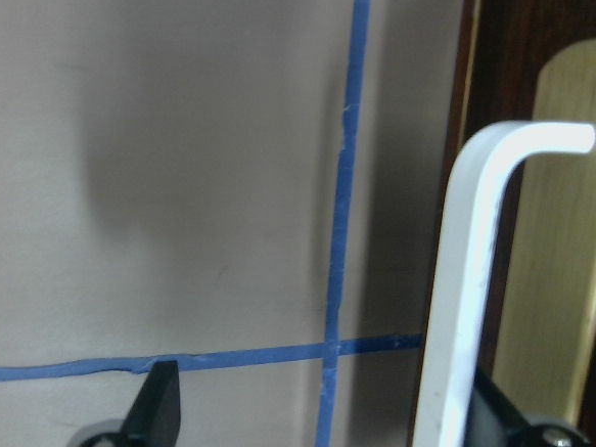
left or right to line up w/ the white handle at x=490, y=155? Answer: right
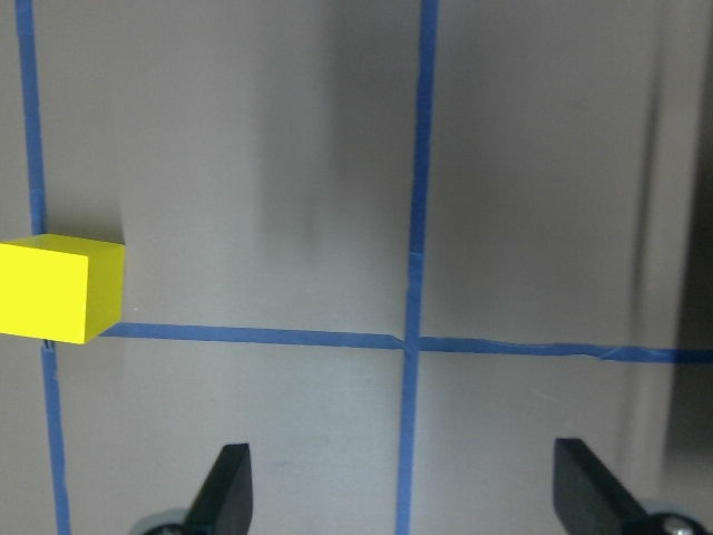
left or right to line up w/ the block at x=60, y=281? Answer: left
